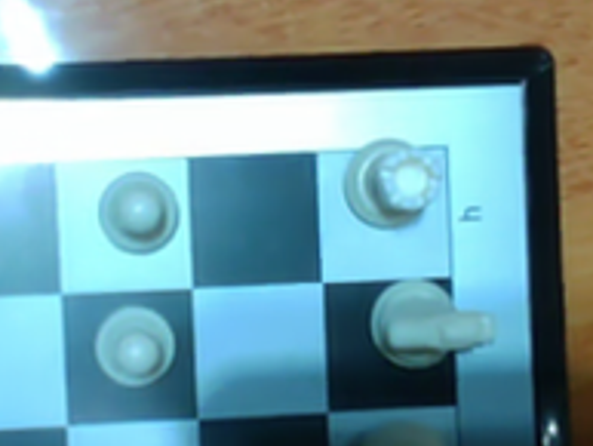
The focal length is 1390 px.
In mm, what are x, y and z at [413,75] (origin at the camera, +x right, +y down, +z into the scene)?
(20, -25, 241)

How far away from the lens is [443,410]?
240 mm

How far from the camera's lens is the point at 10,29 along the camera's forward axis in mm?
245

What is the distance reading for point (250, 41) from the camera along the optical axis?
0.251 metres

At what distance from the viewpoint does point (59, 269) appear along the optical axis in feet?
0.758

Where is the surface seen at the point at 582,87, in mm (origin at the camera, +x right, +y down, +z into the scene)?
(52, -25, 259)

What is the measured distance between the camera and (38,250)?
9.08 inches

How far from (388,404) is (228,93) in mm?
60

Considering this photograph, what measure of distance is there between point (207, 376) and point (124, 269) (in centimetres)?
2.3

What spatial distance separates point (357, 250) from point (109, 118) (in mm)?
48

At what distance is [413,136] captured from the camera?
0.788 ft

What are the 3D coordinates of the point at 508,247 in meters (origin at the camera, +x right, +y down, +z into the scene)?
(0.036, 0.004, 0.242)

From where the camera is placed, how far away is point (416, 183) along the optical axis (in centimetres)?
21.9

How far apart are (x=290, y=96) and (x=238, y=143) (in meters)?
0.012

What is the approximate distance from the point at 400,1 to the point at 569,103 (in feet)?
0.118

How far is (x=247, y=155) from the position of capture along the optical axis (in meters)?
0.236

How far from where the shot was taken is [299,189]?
0.777 feet

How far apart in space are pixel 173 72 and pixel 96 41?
2.0 centimetres
